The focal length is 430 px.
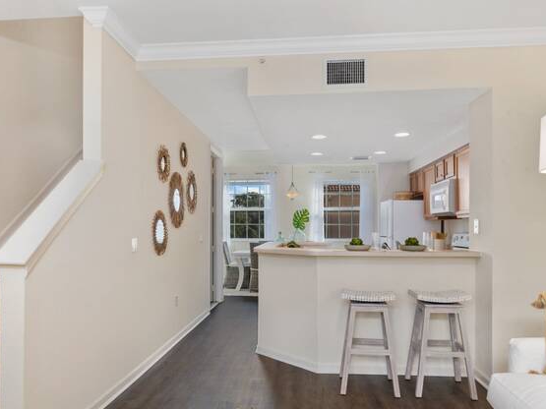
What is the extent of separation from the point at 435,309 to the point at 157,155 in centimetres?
269

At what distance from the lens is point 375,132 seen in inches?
186

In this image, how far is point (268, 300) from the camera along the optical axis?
13.4 feet

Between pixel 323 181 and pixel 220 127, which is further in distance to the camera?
pixel 323 181

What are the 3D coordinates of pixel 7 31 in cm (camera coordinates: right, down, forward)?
(-230, -150, 369)

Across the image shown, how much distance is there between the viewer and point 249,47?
134 inches

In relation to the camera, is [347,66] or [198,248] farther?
[198,248]

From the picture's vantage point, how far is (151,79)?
12.1ft

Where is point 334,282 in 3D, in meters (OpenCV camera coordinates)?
(0.52, 0.66, 3.67)

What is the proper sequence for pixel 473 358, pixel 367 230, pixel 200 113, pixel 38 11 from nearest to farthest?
pixel 38 11, pixel 473 358, pixel 200 113, pixel 367 230

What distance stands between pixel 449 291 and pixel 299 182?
5.27 metres

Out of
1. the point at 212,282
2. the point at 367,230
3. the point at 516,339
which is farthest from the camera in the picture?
the point at 367,230

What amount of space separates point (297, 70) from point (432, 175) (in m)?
3.28

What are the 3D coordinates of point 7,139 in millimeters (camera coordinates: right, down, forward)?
(-2288, -563, 3670)

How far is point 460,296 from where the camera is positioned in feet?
10.6

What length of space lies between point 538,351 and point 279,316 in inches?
83.8

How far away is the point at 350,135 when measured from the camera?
15.9ft

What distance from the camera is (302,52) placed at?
11.1 feet

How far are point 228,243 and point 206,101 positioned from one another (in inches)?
178

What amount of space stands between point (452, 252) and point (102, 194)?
2.72 m

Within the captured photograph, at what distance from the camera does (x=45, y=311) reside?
227 cm

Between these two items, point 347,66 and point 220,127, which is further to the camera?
point 220,127

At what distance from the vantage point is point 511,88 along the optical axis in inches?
130
